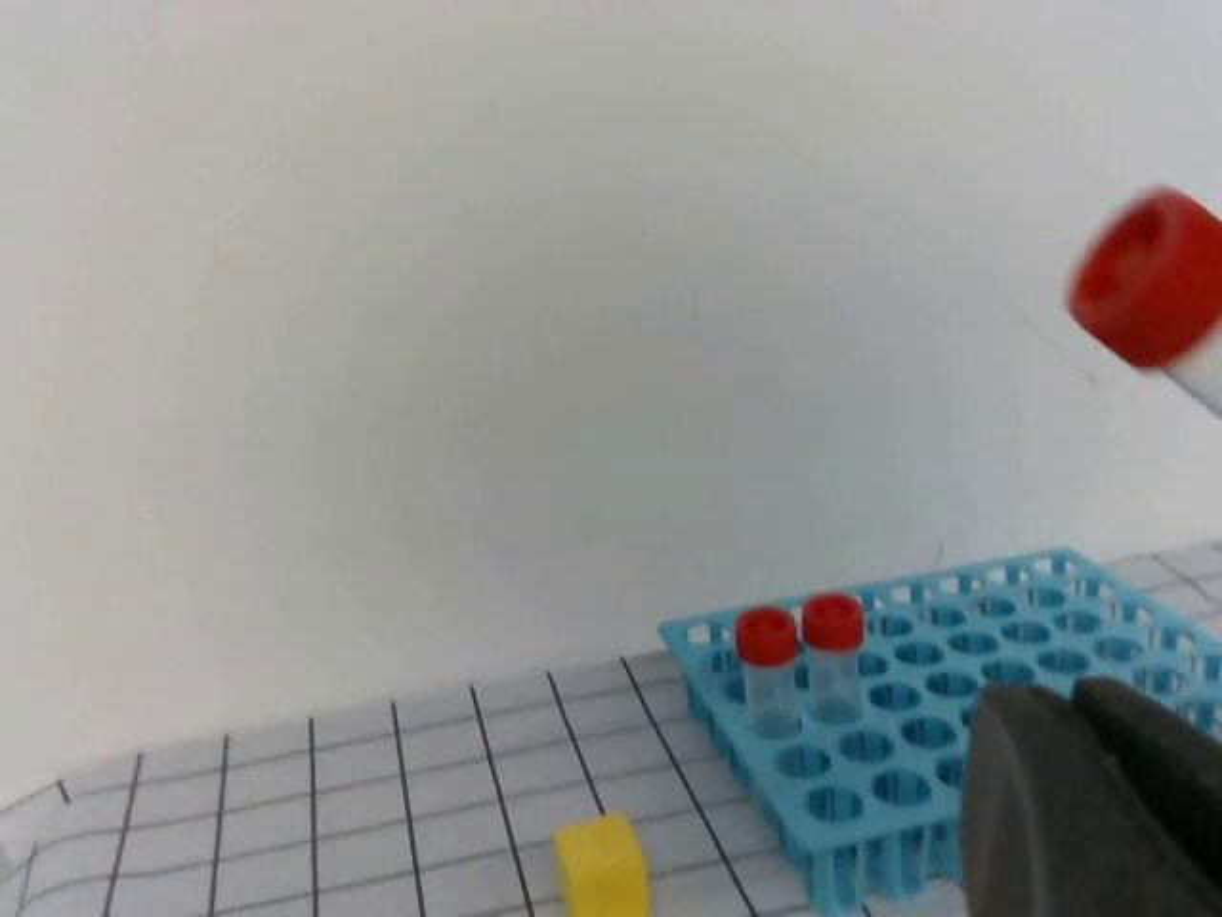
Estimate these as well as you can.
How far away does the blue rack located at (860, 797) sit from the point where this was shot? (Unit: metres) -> 0.54 m
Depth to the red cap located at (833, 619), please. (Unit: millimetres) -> 570 mm
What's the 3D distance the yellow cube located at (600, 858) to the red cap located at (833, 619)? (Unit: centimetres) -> 16 cm
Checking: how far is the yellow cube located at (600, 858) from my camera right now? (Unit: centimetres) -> 53 cm
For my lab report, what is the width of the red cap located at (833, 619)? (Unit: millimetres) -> 29 mm
